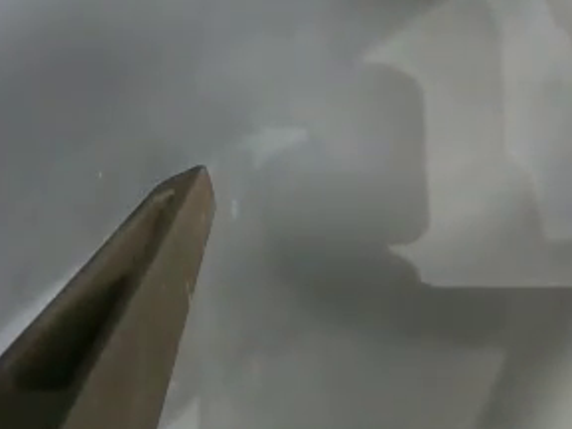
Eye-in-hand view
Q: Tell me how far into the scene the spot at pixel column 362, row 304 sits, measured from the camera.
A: Roughly 0.157 metres from the viewpoint.
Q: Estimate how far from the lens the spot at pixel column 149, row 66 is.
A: Roughly 0.185 metres from the viewpoint.
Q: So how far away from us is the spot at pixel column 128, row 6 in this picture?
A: It's 0.192 metres away.
